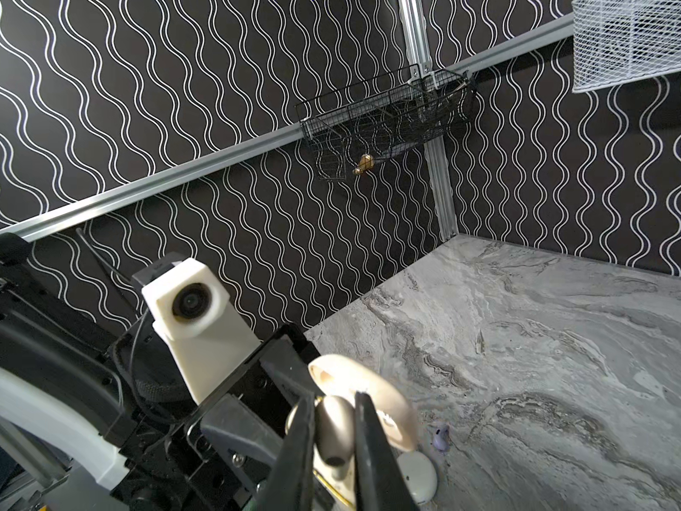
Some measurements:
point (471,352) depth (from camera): 46.9 cm
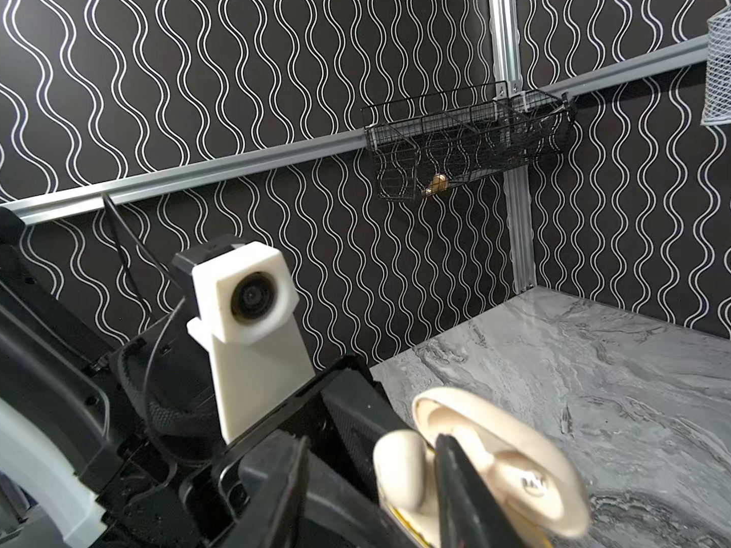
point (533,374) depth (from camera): 52.8 cm
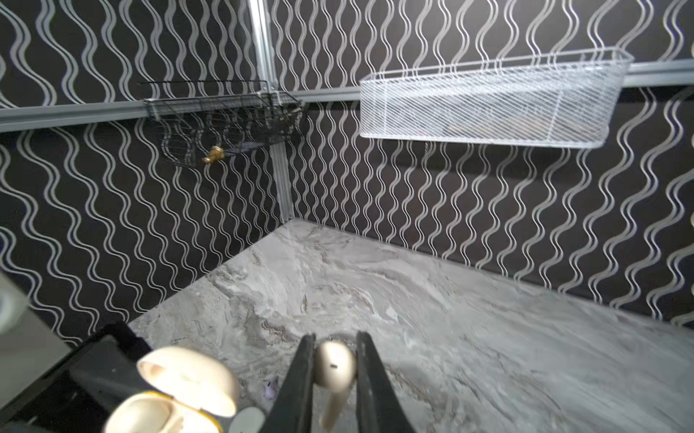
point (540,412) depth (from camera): 33.4 cm
